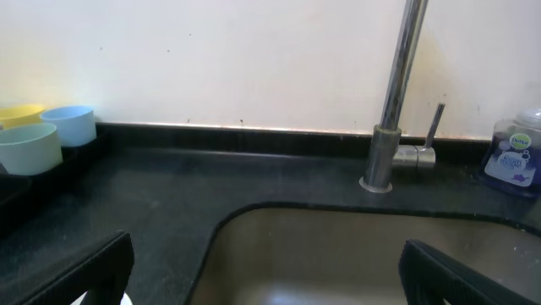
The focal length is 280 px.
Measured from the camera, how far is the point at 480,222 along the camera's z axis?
0.351m

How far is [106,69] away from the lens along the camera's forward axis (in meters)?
0.479

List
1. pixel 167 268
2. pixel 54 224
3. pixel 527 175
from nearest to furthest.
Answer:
pixel 167 268 < pixel 54 224 < pixel 527 175

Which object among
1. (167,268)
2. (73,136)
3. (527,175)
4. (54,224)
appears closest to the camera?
(167,268)

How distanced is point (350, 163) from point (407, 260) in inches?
15.30

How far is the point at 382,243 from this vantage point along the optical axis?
1.054ft

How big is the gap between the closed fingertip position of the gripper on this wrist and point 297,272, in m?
0.210

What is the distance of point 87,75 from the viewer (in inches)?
19.15

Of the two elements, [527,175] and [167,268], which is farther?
[527,175]

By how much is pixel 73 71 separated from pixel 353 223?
526 mm

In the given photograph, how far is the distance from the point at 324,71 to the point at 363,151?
5.99 inches

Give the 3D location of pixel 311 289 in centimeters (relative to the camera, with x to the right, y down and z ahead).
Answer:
(4.2, 13.1, 27.0)

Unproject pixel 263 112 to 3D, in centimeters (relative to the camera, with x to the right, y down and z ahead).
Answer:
(-1.0, -7.6, 48.9)

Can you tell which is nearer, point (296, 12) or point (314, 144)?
point (296, 12)

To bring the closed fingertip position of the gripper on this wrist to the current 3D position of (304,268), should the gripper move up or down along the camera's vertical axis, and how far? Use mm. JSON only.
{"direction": "down", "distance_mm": 89}

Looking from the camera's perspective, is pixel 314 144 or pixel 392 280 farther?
pixel 314 144

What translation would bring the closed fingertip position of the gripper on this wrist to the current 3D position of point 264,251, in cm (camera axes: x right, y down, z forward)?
(-0.6, 7.7, 21.1)

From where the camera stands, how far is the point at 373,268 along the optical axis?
290 mm

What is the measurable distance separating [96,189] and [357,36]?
1.478ft

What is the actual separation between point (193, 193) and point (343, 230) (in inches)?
8.23

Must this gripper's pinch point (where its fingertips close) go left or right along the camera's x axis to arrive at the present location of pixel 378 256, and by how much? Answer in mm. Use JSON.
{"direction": "right", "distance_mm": 121}

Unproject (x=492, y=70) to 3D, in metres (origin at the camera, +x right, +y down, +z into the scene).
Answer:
(0.346, -0.131, 0.426)

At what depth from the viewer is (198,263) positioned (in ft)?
0.933

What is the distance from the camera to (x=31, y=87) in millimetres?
507

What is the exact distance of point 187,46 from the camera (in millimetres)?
451

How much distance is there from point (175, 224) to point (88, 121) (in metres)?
0.261

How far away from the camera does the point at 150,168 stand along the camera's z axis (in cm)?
45.5
